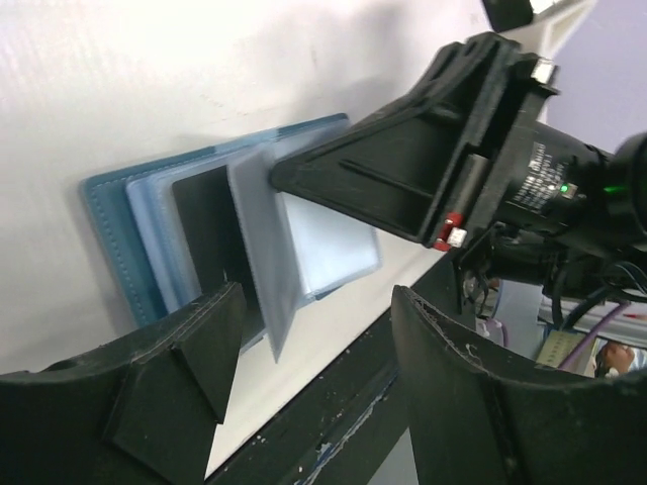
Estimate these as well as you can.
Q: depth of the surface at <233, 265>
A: about 18.8 centimetres
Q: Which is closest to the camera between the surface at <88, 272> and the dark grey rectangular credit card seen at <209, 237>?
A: the surface at <88, 272>
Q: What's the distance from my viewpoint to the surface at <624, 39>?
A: about 54.4 centimetres
